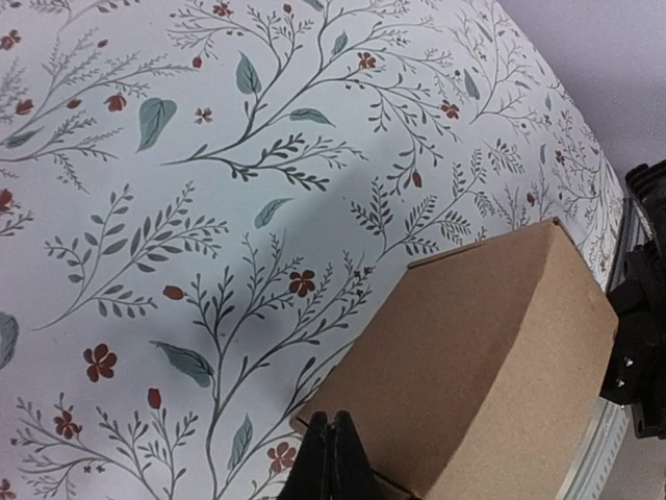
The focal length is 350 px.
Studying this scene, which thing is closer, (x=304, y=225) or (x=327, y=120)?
(x=304, y=225)

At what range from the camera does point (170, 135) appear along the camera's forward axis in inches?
6.43

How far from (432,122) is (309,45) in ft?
0.34

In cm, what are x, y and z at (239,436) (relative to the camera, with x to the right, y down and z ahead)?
(-4.2, 9.0, 14.6)

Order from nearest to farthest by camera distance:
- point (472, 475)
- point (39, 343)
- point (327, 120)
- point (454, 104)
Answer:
1. point (472, 475)
2. point (39, 343)
3. point (327, 120)
4. point (454, 104)

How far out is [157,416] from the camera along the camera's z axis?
134mm

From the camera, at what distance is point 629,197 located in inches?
15.91

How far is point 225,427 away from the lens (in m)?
0.14

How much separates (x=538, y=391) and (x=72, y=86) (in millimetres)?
249

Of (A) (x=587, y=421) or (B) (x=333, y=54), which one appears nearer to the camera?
(A) (x=587, y=421)

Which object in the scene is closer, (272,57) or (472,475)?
(472,475)

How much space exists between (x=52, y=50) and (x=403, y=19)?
0.27 metres

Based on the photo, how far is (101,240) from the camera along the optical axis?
0.461 ft

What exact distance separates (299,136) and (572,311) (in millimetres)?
160

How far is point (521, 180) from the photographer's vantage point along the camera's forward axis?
10.66 inches

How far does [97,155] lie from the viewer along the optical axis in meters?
0.15

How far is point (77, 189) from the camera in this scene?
13.9 centimetres

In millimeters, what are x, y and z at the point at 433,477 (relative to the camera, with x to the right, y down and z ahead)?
(26, 59, 74)

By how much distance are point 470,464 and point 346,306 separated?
11.2 centimetres

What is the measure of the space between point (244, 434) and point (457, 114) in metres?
0.26

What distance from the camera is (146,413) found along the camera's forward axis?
0.434ft

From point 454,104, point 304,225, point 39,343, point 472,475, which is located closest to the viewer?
point 472,475

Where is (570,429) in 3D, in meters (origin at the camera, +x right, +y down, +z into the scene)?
(0.084, 0.064, 0.092)
